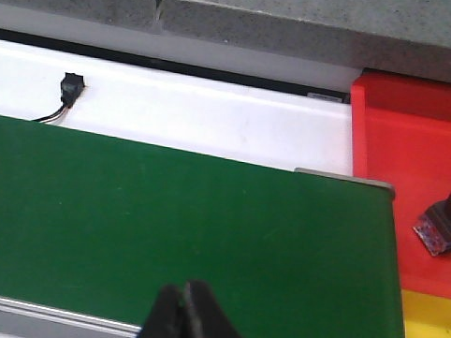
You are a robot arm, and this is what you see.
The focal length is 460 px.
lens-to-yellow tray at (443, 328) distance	14 inches
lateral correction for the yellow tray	Right
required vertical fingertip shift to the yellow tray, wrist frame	6 inches down
